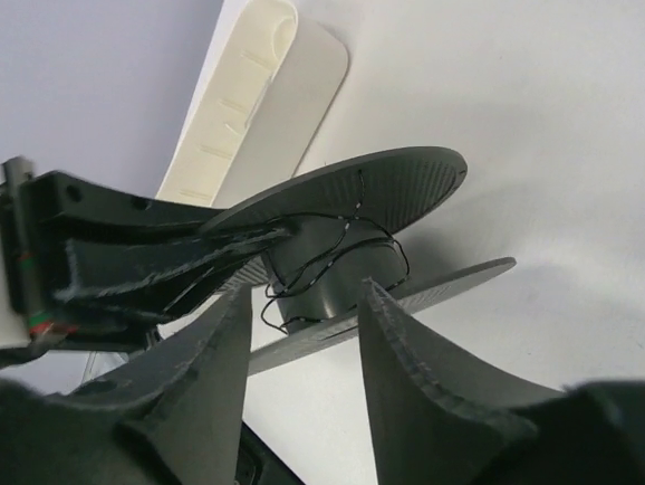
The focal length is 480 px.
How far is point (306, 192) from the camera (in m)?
0.23
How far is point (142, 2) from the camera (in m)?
0.66
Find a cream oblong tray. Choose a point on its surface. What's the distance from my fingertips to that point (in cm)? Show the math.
Where the fingertips would meet: pixel (299, 284), depth ≈ 14.9 cm
Cream oblong tray: pixel (279, 70), depth ≈ 42.4 cm
Ahead = object depth - fingertip depth = 42.4 - 14.9 = 27.5 cm
Right of the fingertips ≈ -1.9 cm
Down from the fingertips ≈ -15.5 cm
Total distance = √(ahead² + right² + down²) = √(27.5² + (-1.9)² + (-15.5)²) = 31.6 cm
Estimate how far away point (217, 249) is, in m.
0.23
